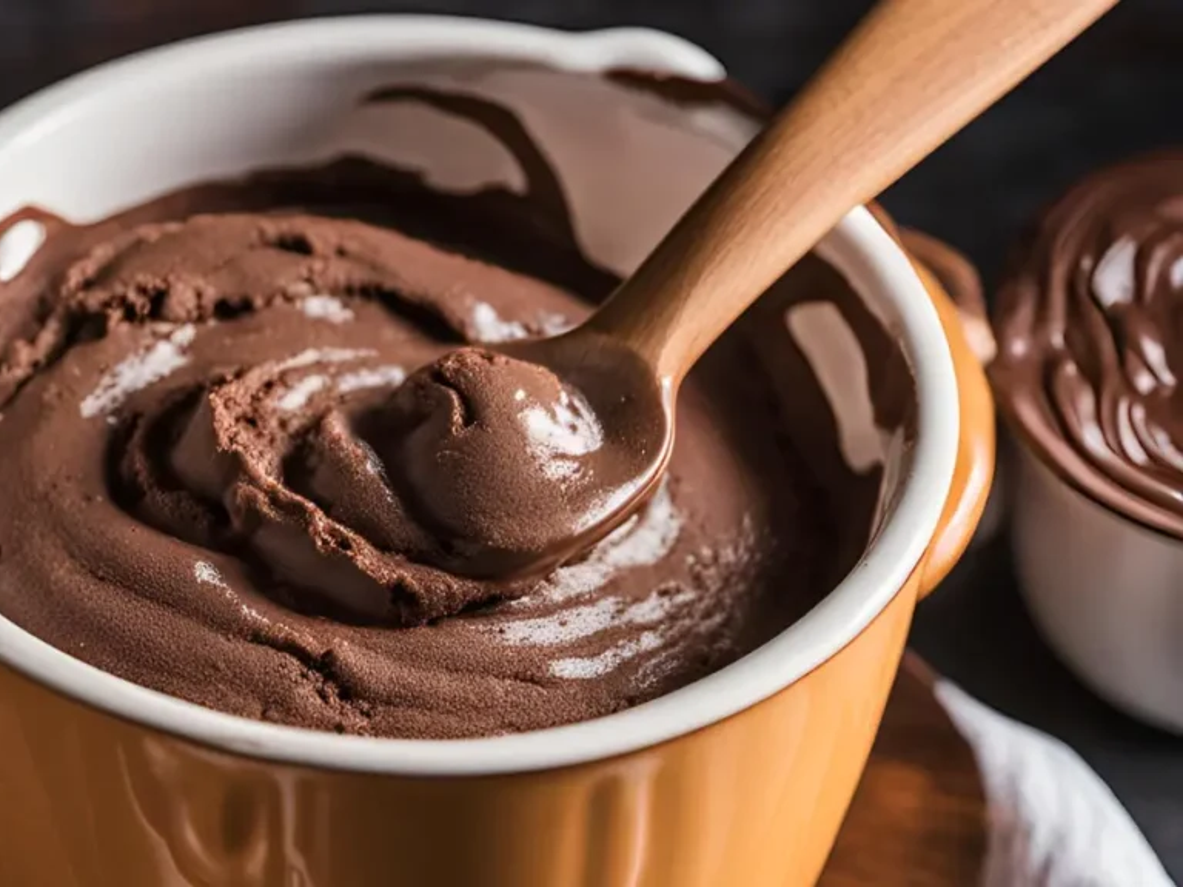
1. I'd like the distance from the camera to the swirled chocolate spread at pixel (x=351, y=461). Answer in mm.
366 mm
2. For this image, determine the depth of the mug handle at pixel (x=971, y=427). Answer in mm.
370 mm
